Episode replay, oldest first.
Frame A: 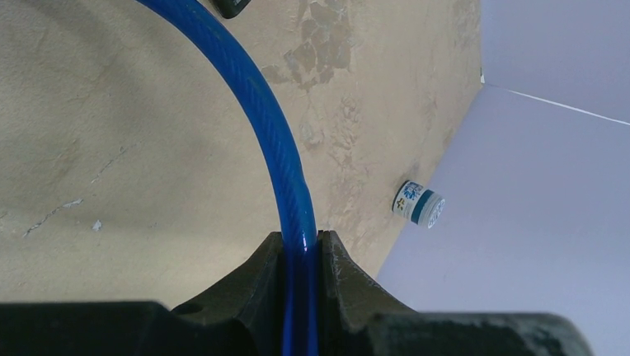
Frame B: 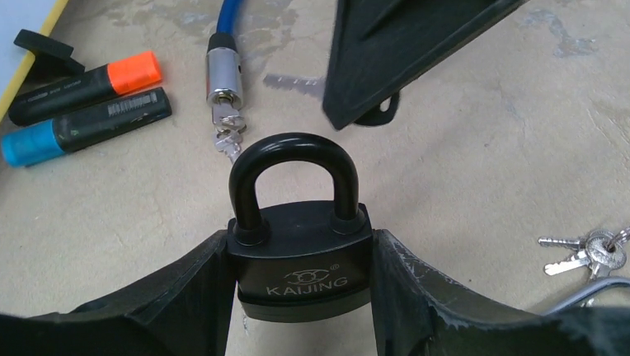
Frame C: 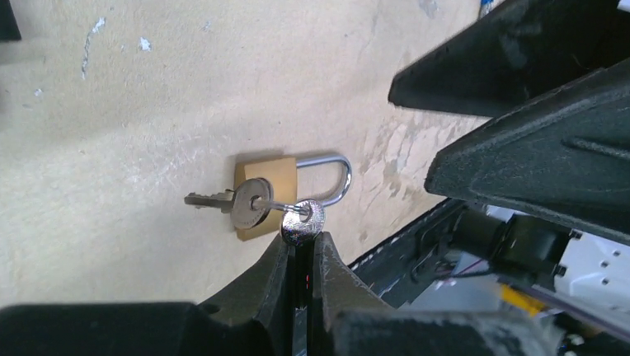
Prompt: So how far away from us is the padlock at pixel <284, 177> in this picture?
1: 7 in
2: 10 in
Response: 2

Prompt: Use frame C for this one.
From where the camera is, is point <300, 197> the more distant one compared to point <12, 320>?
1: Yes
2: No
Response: 1

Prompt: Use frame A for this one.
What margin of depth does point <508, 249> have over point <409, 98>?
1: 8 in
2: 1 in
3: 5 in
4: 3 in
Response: 1

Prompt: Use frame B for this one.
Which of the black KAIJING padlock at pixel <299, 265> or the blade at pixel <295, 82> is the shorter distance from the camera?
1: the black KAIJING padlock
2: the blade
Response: 1

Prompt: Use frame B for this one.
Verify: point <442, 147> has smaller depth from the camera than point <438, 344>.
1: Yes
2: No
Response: 2

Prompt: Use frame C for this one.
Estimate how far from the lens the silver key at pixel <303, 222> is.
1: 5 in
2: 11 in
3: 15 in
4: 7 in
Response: 1

